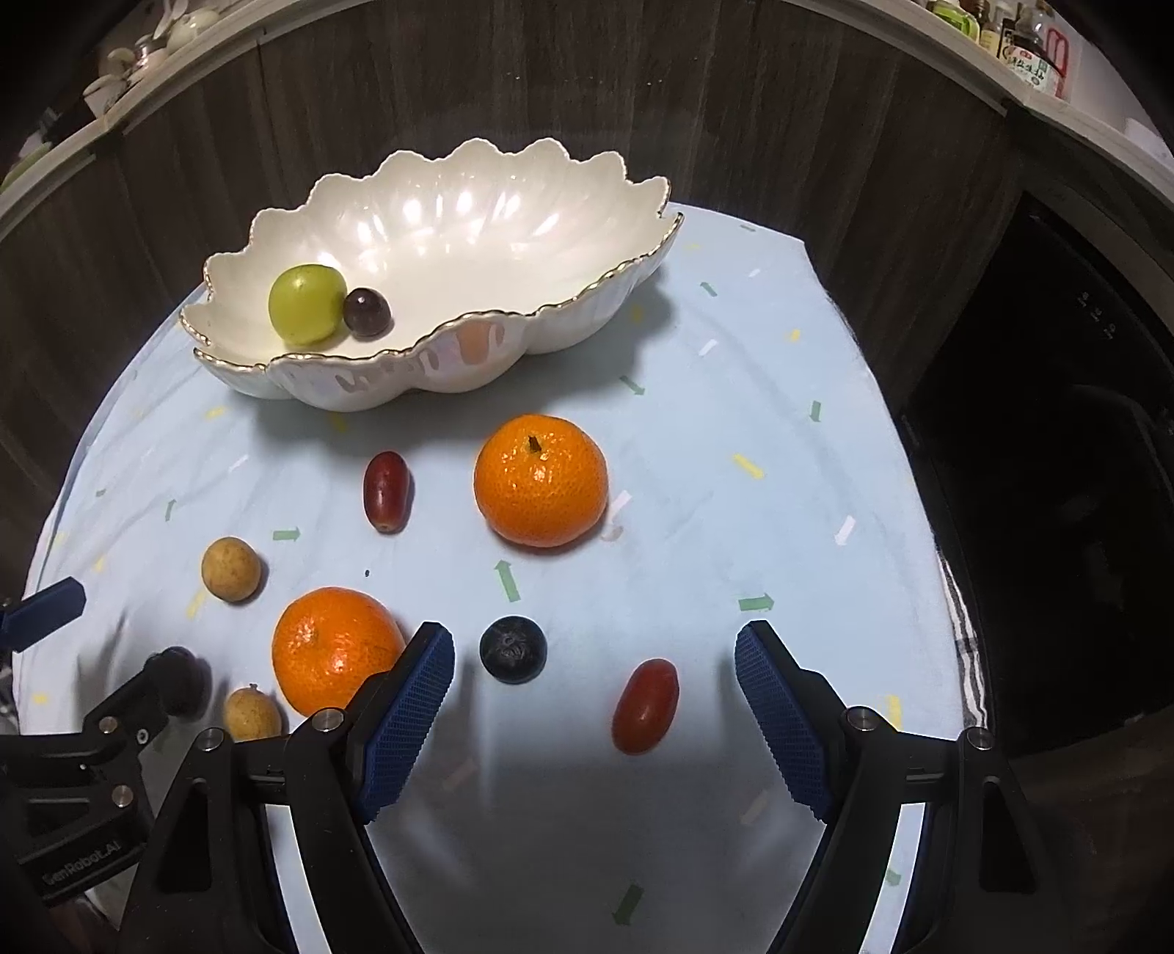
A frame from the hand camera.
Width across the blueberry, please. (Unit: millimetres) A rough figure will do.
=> approximately 21 mm
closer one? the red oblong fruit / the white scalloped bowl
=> the red oblong fruit
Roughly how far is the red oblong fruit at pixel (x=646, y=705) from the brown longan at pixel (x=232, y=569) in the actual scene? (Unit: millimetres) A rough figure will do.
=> approximately 158 mm
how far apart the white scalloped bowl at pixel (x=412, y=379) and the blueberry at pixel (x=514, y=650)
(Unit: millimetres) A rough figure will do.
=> approximately 102 mm
